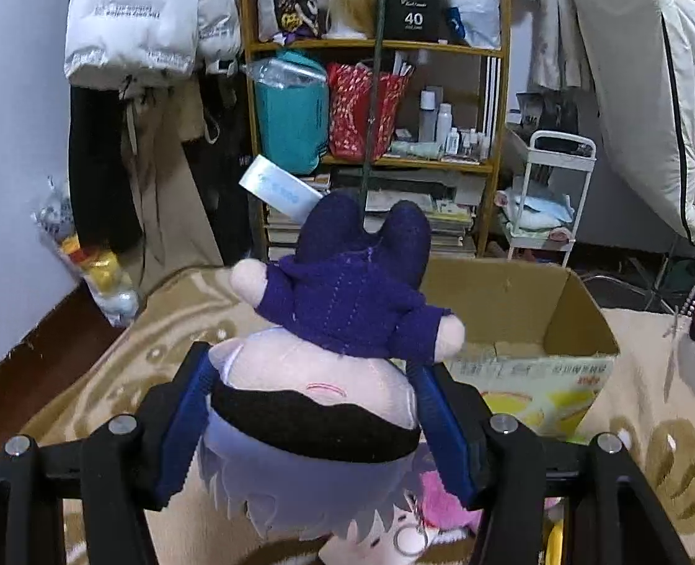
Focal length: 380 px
**Question:** What distance separates the spot at pixel (114, 213) from the camera?
Options: 34.0 inches | 219.7 inches | 63.3 inches | 117.9 inches
**Answer:** 34.0 inches

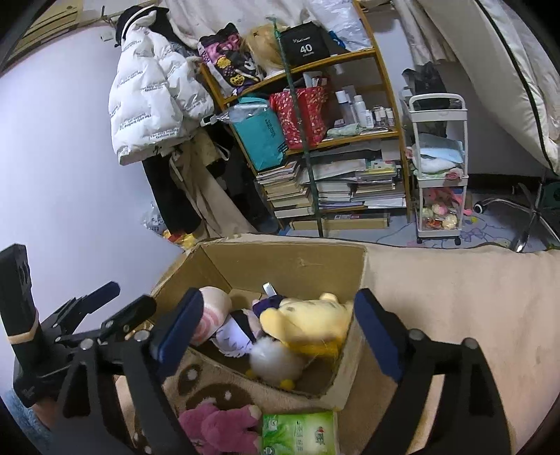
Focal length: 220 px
**Question:** What distance separates the spot at pixel (308, 205) from the camera?
Options: 40.2 inches | 25.1 inches
**Answer:** 40.2 inches

